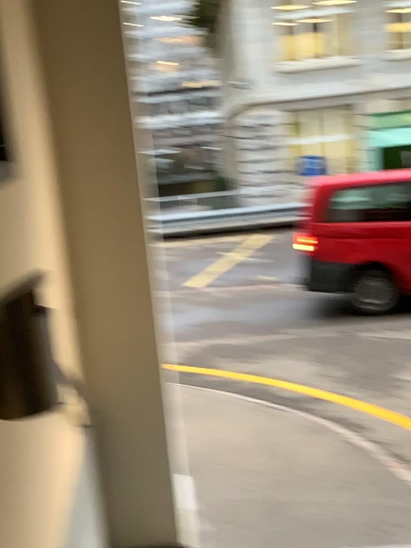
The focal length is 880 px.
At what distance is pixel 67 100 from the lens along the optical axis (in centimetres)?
440

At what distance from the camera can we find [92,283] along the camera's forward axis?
454cm

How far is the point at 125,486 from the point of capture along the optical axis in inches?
184

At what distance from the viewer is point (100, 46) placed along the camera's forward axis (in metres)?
4.33

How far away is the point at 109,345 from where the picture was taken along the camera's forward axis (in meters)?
4.57

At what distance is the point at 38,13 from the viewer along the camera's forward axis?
4303mm

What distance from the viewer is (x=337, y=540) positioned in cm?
462

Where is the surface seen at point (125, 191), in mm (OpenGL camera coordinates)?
(-402, 413, -4446)

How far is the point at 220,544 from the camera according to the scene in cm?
477

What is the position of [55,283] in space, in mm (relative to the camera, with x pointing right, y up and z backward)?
(-756, -46, -4438)

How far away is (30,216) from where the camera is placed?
399cm
